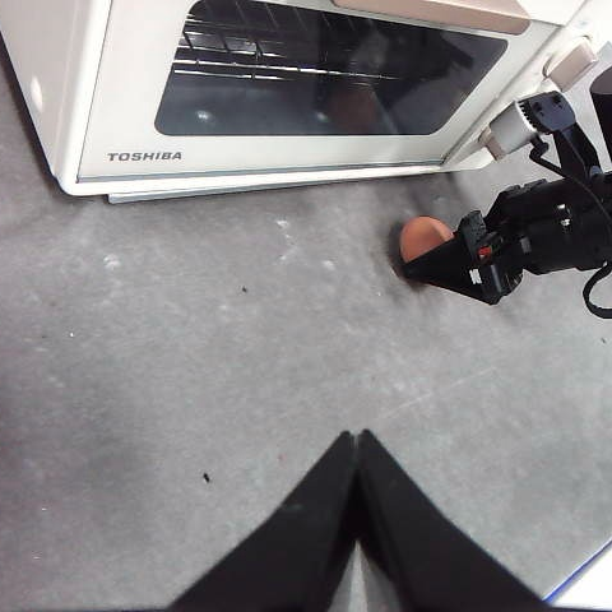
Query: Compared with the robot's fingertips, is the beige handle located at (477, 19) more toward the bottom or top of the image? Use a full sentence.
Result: The beige handle located at (477, 19) is closer to the top edge than the robot's fingertips.
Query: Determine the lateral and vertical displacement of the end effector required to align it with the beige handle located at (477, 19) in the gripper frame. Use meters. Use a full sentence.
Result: Relative to where the gripper currently aims, the beige handle located at (477, 19) lies 0.059 m to the right and 0.104 m up.
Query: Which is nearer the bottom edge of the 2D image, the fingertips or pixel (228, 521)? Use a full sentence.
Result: Pixel (228, 521) is nearer the bottom of the 2D image than the fingertips.
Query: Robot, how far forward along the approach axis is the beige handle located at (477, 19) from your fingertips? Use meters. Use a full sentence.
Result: Counting only the direction the gripper points, the beige handle located at (477, 19) is ahead of the jaw tips by 0.220 m.
